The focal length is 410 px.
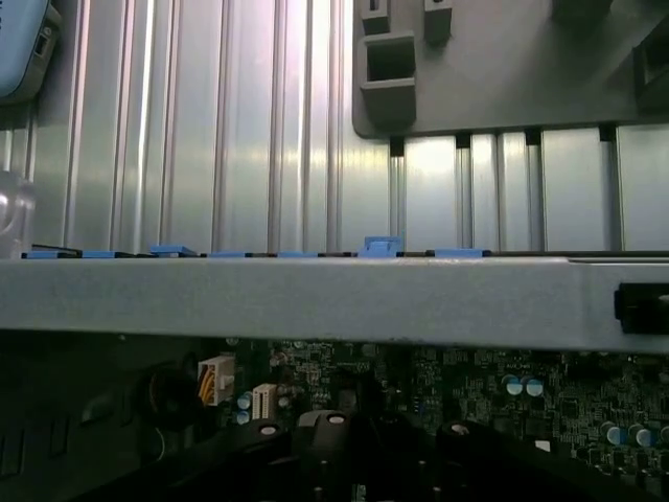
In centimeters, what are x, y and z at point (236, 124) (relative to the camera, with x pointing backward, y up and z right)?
(-28.1, 8.9, -6.6)

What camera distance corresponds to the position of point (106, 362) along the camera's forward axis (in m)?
0.170

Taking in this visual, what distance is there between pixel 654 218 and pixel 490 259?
0.683 ft

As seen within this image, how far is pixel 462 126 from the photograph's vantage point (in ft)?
0.804

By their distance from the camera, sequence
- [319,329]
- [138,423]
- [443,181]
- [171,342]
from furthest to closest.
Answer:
1. [443,181]
2. [171,342]
3. [138,423]
4. [319,329]

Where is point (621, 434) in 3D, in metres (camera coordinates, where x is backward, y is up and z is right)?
(-0.197, -0.086, 0.139)

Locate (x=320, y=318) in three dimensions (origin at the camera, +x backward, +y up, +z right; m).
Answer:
(-0.083, -0.013, -0.003)

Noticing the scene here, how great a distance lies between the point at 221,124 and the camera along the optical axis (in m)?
0.283

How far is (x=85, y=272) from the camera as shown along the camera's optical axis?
0.311 ft

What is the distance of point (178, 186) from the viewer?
286 millimetres

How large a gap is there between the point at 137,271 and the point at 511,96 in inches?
9.12

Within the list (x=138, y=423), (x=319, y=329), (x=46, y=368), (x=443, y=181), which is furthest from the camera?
(x=443, y=181)

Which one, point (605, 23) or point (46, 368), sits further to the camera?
point (605, 23)

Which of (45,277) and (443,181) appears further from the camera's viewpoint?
(443,181)

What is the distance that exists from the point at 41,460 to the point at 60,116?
268 millimetres

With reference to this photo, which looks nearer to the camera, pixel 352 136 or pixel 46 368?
pixel 46 368

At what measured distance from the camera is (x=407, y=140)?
256 mm

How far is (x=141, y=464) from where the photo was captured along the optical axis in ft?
0.630

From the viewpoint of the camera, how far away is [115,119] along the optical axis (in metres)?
0.301

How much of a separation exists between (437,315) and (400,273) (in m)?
0.011

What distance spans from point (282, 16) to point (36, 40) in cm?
17.6

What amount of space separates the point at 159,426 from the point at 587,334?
0.180 m

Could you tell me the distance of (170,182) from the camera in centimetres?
28.7
